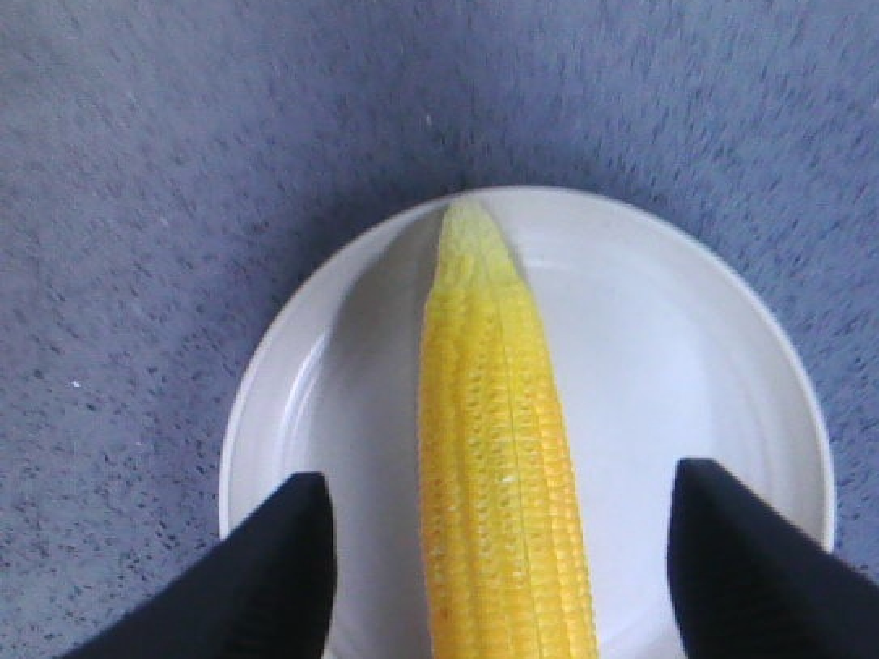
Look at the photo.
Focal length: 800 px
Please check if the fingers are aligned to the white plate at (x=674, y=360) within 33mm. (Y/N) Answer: N
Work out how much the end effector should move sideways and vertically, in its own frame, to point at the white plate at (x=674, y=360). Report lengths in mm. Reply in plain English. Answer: The gripper should go 64mm to the right and 45mm down.
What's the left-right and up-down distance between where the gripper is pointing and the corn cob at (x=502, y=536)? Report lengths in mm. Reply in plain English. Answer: Adjust 2mm to the right and 71mm down.
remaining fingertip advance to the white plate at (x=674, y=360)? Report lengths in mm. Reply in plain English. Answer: 155mm in the pointing direction.
